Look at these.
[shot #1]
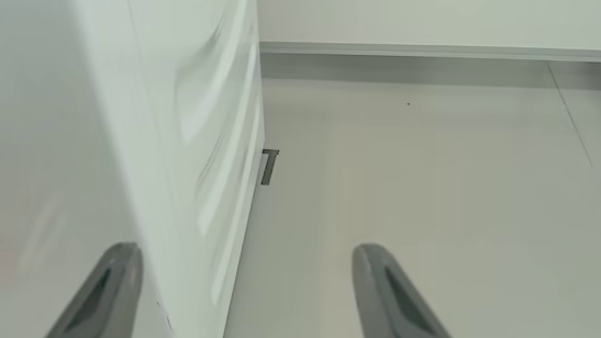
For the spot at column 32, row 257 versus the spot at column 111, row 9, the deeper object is the spot at column 32, row 257.
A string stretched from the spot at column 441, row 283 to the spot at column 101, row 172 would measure 46.9 cm.
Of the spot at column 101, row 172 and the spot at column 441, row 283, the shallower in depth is the spot at column 101, row 172.
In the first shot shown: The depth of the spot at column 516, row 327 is 59.4 cm.
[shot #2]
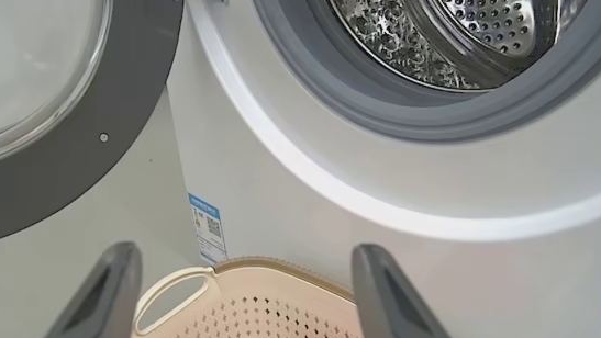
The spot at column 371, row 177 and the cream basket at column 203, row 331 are 23.9 cm apart.
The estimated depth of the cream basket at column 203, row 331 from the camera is 55.3 cm.
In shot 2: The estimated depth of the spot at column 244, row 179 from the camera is 60.3 cm.
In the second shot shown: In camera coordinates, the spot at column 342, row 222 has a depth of 52.5 cm.
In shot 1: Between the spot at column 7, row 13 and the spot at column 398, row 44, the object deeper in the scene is the spot at column 398, row 44.
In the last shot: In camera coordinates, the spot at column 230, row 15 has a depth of 54.9 cm.
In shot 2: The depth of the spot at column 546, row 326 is 42.6 cm.
